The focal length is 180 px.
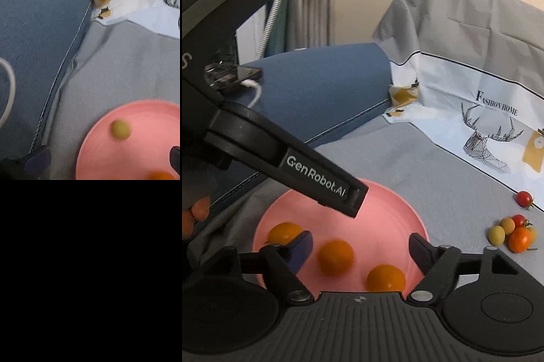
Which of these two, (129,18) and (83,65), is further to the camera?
(129,18)

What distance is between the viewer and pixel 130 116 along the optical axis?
24.5 centimetres

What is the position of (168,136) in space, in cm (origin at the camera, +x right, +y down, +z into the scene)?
(10.8, 6.4, 22.9)

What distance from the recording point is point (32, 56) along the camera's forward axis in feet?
0.659

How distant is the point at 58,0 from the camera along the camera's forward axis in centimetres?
26.4

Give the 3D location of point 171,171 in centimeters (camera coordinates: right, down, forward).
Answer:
(10.2, 10.5, 20.0)

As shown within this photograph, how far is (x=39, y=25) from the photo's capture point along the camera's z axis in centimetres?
21.7

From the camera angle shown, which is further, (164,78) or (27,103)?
(164,78)

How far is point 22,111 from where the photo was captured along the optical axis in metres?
0.181

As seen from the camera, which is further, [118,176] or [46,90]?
[46,90]

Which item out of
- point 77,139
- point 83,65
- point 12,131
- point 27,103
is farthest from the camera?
point 83,65

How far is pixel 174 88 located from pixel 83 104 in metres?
0.161

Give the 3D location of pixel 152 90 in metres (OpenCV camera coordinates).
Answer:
(0.103, 0.001, 0.290)

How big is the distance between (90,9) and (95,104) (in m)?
0.265

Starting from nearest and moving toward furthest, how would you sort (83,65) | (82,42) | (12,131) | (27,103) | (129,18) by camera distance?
(12,131)
(27,103)
(83,65)
(82,42)
(129,18)

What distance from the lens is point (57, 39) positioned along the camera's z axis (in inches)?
10.16

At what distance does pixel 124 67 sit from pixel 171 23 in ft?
0.694

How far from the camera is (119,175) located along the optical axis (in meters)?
0.205

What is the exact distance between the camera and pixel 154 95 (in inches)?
11.21

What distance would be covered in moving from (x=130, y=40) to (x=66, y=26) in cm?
14.0

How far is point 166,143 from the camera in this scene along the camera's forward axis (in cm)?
22.4

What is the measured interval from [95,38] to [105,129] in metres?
0.209

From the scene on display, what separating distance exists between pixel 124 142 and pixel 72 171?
0.079 m
